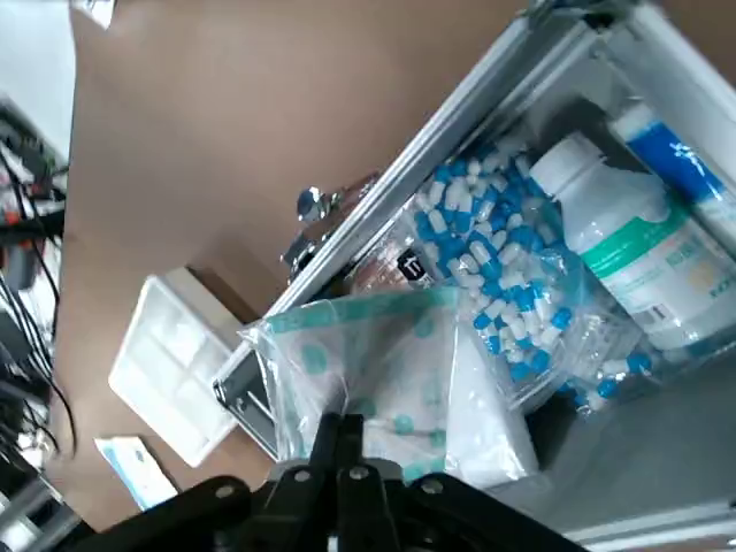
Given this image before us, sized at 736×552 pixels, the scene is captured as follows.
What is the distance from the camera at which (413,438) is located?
0.157 meters

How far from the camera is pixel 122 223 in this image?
425mm

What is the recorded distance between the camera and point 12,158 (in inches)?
17.69

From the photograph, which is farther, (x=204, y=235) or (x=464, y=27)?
(x=204, y=235)

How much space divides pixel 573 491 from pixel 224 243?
0.984 feet

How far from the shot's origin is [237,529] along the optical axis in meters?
0.091

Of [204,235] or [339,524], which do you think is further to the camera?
[204,235]

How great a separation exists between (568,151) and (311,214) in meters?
0.115

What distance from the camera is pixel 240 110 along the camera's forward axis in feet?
0.993

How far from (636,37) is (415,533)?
0.396 ft

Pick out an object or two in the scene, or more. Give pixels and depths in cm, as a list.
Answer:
- green-patterned gauze packet (392,368): 15.3 cm
- disinfectant (644,259): 17.8 cm

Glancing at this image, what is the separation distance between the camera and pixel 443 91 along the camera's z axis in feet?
0.777

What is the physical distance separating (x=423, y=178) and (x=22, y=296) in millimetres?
653

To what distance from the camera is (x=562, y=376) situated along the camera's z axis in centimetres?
23.0

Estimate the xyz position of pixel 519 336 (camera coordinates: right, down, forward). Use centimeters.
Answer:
(7.4, 2.9, 21.8)

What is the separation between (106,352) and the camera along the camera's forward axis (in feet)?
1.869

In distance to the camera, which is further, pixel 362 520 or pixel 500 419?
pixel 500 419

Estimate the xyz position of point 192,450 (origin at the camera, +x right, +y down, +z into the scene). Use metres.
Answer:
(-0.208, 0.202, 0.520)
